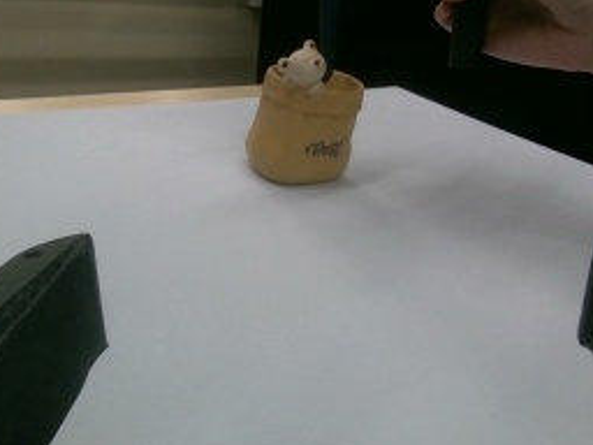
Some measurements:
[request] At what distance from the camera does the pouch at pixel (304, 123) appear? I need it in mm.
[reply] 360 millimeters
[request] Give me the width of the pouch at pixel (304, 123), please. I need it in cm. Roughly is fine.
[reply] 7 centimeters
